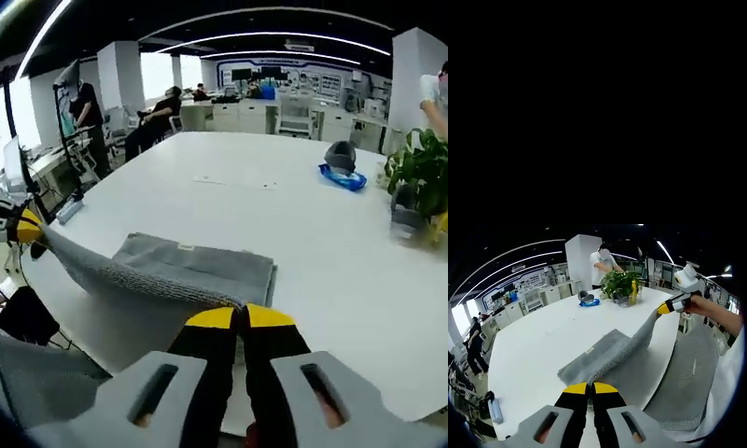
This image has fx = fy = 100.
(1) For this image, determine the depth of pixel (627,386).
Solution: 27.0 centimeters
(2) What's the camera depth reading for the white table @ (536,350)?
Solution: 43.8 centimeters
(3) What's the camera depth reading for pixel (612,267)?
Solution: 155.3 centimeters
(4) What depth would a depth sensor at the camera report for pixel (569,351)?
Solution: 41.6 centimeters
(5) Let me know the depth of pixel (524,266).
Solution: 382.5 centimeters
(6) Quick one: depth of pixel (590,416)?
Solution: 20.7 centimeters
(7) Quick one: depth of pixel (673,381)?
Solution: 24.0 centimeters
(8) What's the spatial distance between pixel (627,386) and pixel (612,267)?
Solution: 200.1 centimeters
